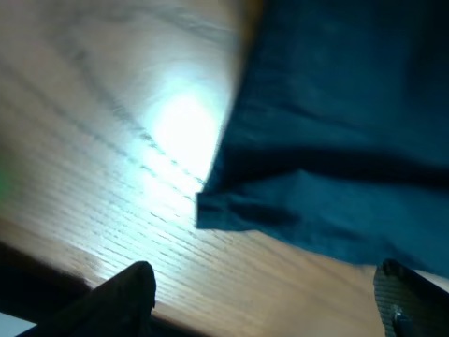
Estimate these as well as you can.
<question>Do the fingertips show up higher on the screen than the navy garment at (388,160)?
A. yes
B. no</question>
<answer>B</answer>
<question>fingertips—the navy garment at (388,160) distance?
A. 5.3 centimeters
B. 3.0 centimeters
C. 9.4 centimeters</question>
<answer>C</answer>
